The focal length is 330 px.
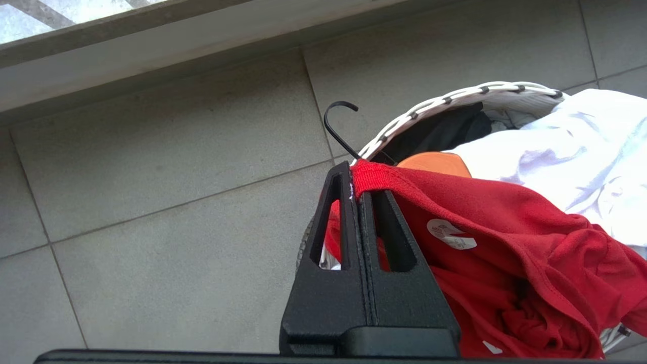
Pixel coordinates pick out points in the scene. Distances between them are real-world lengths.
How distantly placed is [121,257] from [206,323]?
226 mm

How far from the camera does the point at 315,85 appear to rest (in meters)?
0.69

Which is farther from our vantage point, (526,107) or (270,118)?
(270,118)

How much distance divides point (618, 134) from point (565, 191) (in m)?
0.08

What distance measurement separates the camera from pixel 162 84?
0.66 meters

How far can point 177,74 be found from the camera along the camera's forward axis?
0.63m

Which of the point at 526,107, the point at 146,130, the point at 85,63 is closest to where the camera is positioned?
the point at 526,107

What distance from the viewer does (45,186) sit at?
26.12 inches

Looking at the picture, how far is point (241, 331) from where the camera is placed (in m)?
0.71

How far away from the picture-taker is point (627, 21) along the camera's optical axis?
2.325 ft

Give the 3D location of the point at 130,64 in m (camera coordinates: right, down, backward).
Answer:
(-0.310, -0.198, -0.535)

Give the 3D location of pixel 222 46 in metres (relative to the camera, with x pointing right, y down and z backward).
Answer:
(-0.170, -0.241, -0.569)

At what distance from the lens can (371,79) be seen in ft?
2.27

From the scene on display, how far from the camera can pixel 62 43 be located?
410mm

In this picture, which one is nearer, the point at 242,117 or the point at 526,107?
the point at 526,107

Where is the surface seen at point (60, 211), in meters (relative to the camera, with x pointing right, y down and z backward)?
(-0.532, 0.053, -0.669)

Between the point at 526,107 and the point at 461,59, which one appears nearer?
the point at 526,107

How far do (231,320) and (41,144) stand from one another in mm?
526

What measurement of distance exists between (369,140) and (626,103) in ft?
1.39

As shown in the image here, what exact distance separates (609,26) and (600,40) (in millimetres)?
34

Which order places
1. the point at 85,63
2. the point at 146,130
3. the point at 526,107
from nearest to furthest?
1. the point at 526,107
2. the point at 85,63
3. the point at 146,130

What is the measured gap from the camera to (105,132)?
0.66 metres

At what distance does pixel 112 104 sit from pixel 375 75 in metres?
0.54
